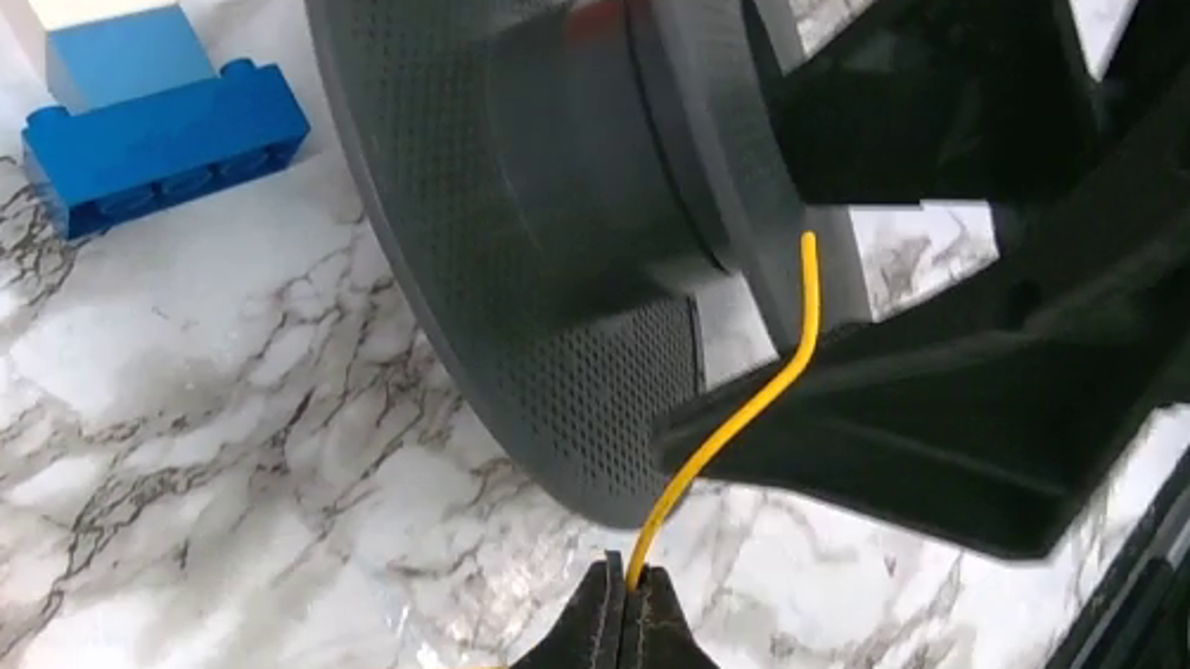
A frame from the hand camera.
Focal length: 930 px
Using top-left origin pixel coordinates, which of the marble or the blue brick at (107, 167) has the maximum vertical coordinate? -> the marble
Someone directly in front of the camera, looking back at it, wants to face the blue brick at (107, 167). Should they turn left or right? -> right
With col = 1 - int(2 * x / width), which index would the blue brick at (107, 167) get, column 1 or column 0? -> column 1
